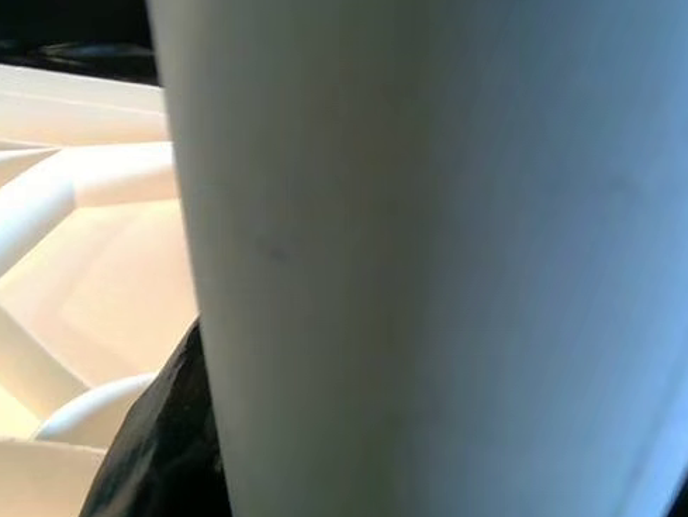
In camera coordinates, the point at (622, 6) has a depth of 4.1 cm.
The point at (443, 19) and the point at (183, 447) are 4.9 cm apart.
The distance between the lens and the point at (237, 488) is 6.2 cm.
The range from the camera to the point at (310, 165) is 4.8 cm.
